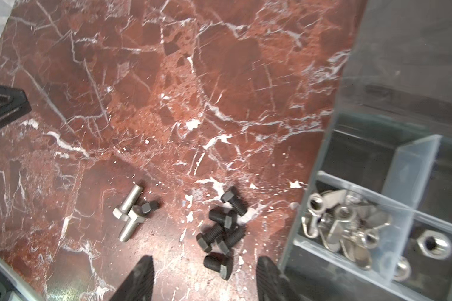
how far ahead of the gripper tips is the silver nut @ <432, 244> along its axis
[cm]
Roughly 7.5 centimeters.
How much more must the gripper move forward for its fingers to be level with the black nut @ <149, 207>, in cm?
Roughly 15.1 centimeters.
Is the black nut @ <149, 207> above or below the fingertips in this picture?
Above.
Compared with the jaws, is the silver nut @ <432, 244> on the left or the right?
Right.
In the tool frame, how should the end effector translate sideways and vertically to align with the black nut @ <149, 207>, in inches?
Left by 3.0 inches, down by 4.0 inches.
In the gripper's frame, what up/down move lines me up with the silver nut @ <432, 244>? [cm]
Down by 7.6 centimeters.
